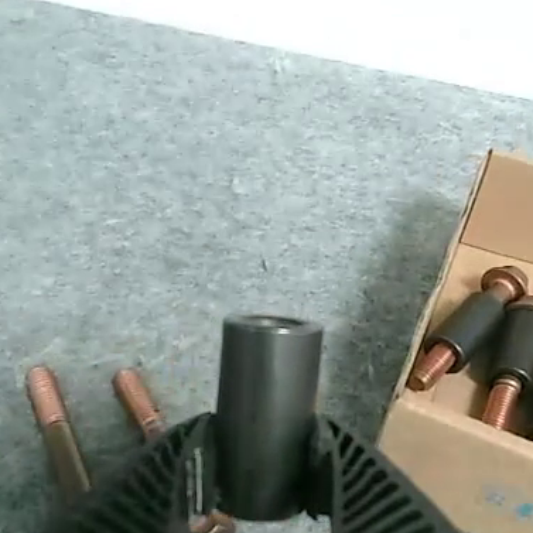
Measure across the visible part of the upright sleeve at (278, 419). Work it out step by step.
Real size ≈ 1.9 cm
Opposite edges: (217, 414), (314, 422)
Apparent size = √((314 - 217)² + (422 - 414)²) = 97 px
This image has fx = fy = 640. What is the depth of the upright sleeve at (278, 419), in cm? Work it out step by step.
Distance = focal length · real size / apparent size = 640 · 1.9 / 97 = 12.5 cm
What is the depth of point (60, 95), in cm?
36.6
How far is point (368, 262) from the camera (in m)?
0.293
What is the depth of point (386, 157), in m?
0.358
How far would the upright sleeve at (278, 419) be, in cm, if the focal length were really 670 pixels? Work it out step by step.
Distance = focal length · real size / apparent size = 670 · 1.9 / 97 = 13.1 cm
